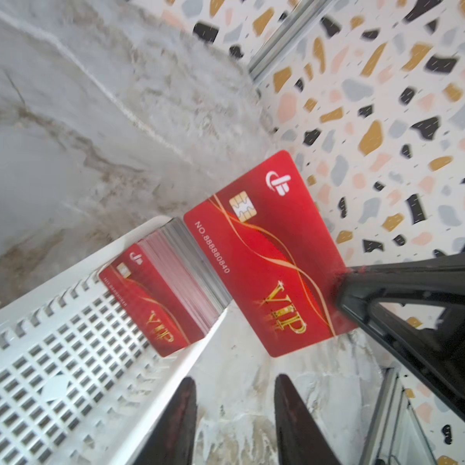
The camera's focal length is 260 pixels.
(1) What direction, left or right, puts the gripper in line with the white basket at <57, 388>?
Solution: It's left for the white basket at <57, 388>.
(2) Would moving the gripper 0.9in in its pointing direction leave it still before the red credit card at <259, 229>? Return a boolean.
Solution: True
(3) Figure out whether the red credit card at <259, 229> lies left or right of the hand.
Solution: Right, I think.
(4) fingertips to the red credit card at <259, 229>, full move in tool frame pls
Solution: Move 1.0cm right, 4.1cm up and 4.1cm forward.
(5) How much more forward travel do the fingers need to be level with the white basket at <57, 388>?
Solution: 5.0cm in the pointing direction.
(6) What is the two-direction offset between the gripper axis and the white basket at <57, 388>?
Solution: Move 11.7cm left and 7.0cm down.
